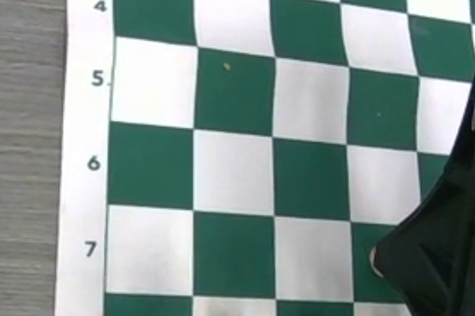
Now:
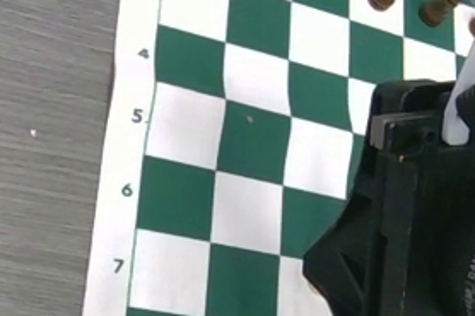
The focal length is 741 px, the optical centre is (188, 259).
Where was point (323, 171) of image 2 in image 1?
[327, 118]
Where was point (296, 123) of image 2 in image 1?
[287, 65]
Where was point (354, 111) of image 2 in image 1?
[350, 42]
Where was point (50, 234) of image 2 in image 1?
[12, 222]
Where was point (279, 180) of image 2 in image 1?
[267, 131]
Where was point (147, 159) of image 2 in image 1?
[114, 126]
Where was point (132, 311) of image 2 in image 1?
[110, 297]
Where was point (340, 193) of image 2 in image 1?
[346, 143]
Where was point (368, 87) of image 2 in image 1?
[364, 12]
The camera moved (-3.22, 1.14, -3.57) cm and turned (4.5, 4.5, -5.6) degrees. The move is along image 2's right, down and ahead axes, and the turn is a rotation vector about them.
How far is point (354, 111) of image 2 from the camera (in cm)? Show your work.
In image 1: (350, 42)
Lens distortion: small
With the camera's turn undone = (350, 42) rotated by (-4.5, -4.5, 5.6) degrees = (304, 120)
Disparity in x = 304 - 354 = -50 px
Pixels from centre = 304 - 188 = 116 px
Depth = (focal length * move right - pixels from centre * move ahead) / disparity = (741 * (-3.22) - 116 * (-3.57)) / (-50) = (-2386.02 - (-414.12)) / (-50) = -1971.9 / (-50) = 39.4 cm
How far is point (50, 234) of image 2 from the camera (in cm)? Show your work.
In image 1: (12, 222)
Lens distortion: small
With the camera's turn undone = (12, 222) rotated by (-4.5, -4.5, 5.6) degrees = (-49, 260)
Disparity in x = -49 - 50 = -99 px
Pixels from centre = -49 - 188 = -237 px
Depth = (focal length * move right - pixels from centre * move ahead) / disparity = (741 * (-3.22) - (-237) * (-3.57)) / (-99) = (-2386.02 - 846.09) / (-99) = -3232.11 / (-99) = 32.6 cm
